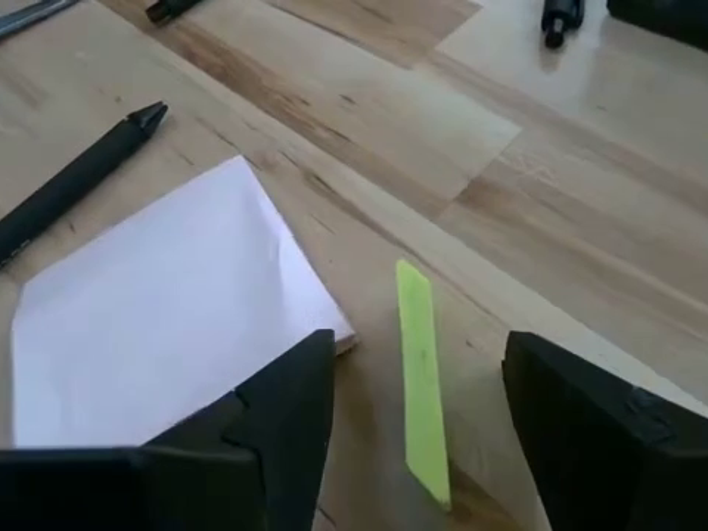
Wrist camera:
(1) Farther one, the spot at pixel 283,301 or the spot at pixel 460,93?
Solution: the spot at pixel 460,93
(2) Farther one, the spot at pixel 102,257 or the spot at pixel 251,422?
Solution: the spot at pixel 102,257
(3) Farther one, the spot at pixel 49,219 or the spot at pixel 87,424?
Solution: the spot at pixel 49,219
(4) Give me the depth of the spot at pixel 46,238.
Solution: 6.4 inches
(5) How far is the spot at pixel 460,93 to the spot at pixel 251,422?
Solution: 5.1 inches
